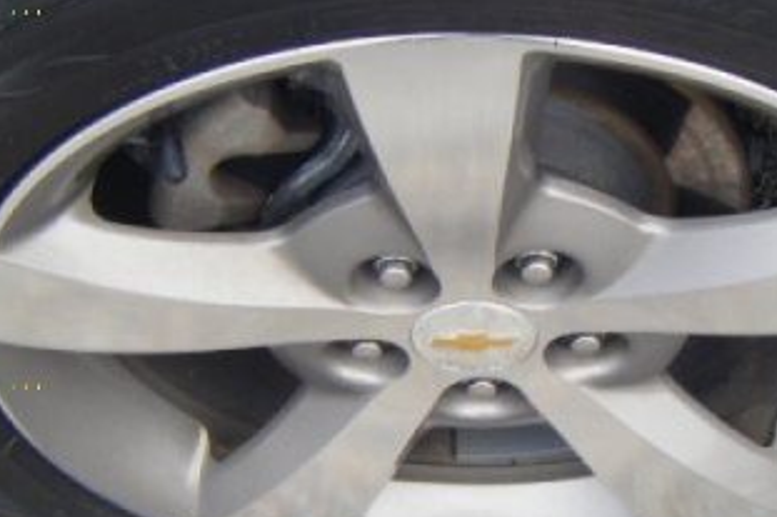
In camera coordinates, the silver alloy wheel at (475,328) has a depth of 1.6 m.
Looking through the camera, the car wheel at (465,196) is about 1.5 m away.
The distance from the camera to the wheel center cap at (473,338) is 1.6 m.
